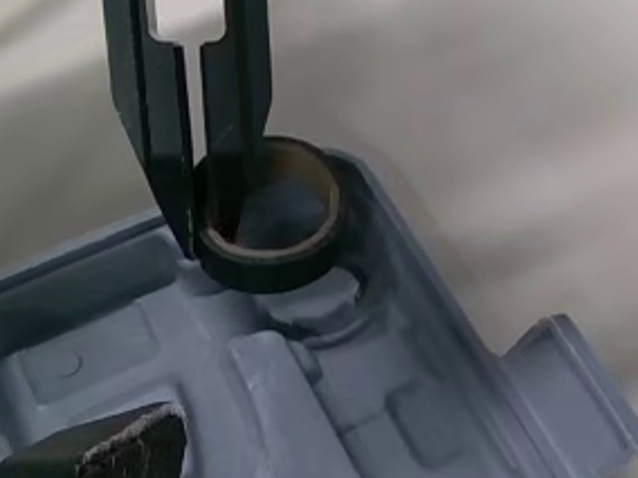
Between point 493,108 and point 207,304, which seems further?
point 493,108

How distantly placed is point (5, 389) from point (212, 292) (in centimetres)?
5.8

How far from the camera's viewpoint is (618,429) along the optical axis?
195 millimetres

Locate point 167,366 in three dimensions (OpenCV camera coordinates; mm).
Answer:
(-39, 34, 232)

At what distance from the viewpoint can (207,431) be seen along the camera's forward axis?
221mm

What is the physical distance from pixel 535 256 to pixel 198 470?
0.116 meters

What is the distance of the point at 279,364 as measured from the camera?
0.739 feet

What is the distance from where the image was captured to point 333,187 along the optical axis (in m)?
0.237

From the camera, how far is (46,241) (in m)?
0.263

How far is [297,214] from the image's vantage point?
24.0 centimetres

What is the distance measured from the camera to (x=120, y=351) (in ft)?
0.773

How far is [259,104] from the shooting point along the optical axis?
0.218m

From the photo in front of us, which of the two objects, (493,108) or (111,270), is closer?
(111,270)

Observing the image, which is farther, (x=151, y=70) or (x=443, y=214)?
(x=443, y=214)

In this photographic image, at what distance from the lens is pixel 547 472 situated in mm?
199

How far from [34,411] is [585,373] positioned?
0.450 feet

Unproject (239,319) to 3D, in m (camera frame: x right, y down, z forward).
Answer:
(-0.021, 0.022, 0.238)

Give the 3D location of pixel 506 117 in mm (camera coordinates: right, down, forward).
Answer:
(61, -39, 290)

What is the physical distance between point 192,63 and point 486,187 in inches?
4.06

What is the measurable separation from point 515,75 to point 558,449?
5.75 inches

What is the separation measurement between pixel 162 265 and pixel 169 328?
0.019 metres
